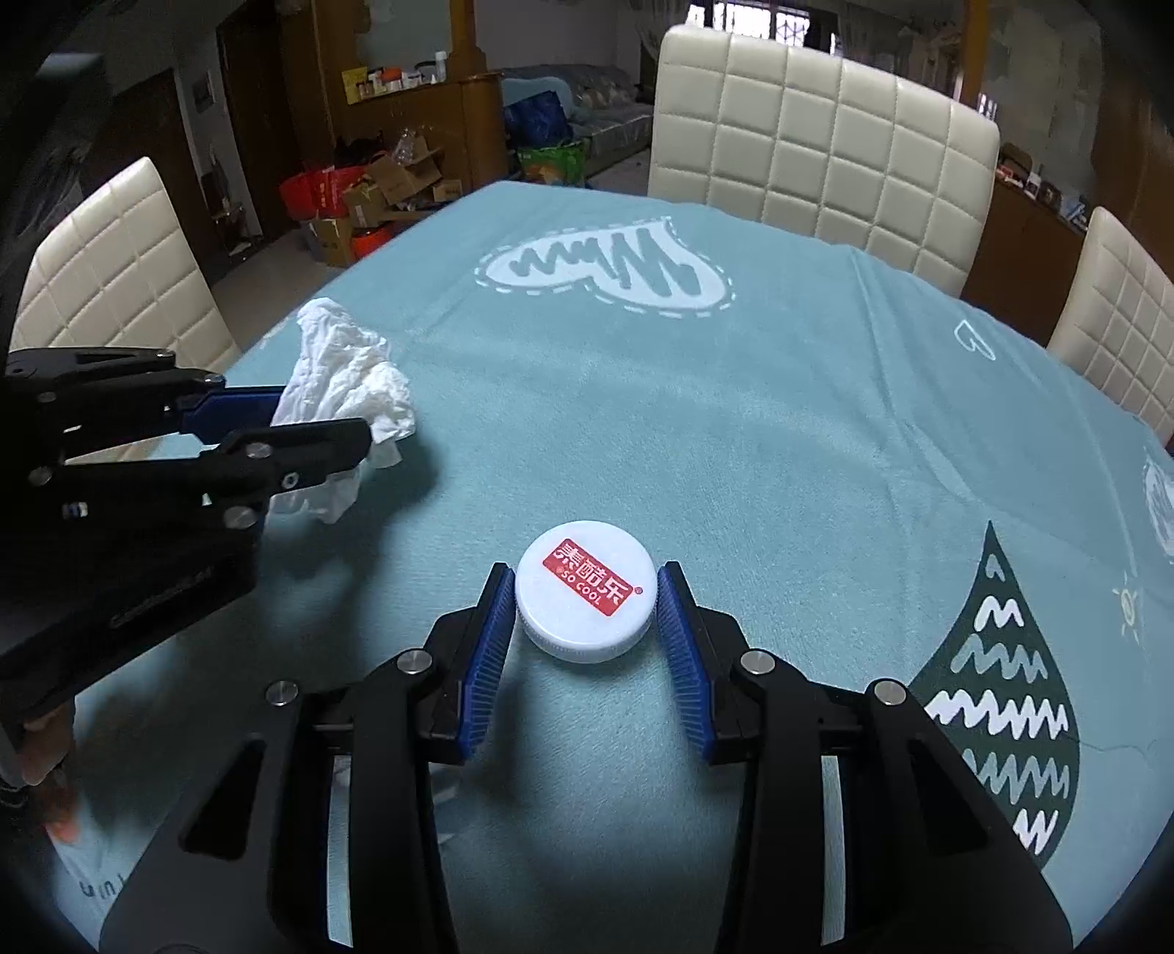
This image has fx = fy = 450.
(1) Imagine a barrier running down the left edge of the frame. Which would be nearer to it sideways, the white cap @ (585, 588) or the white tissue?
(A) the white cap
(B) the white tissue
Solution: B
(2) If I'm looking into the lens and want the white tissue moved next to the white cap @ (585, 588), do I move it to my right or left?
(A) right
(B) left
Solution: B
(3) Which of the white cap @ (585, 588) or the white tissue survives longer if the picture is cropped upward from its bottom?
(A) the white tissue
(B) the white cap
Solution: A
